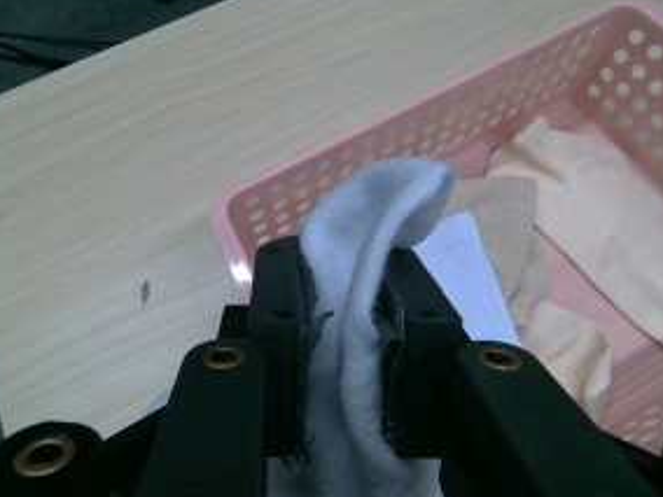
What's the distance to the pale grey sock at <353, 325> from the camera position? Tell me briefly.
I'd say 8.9 cm.

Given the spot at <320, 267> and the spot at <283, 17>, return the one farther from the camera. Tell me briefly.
The spot at <283, 17> is the farther one.

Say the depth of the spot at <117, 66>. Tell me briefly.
It's 40.8 cm away.

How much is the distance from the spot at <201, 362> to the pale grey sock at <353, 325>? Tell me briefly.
Estimated: 2.9 cm.

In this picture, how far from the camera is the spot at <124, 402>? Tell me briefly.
30.1 cm, roughly.

